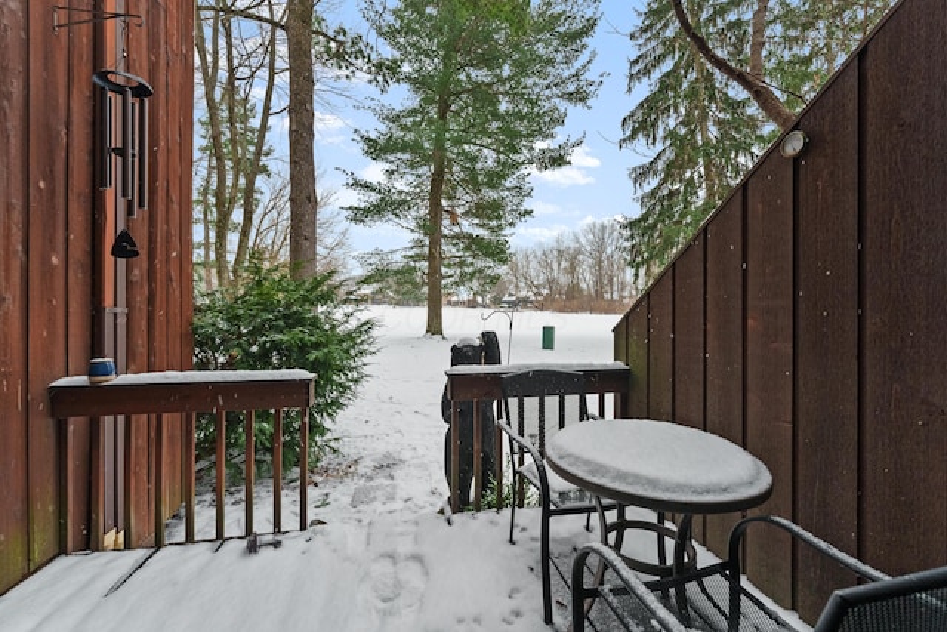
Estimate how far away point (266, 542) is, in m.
2.134
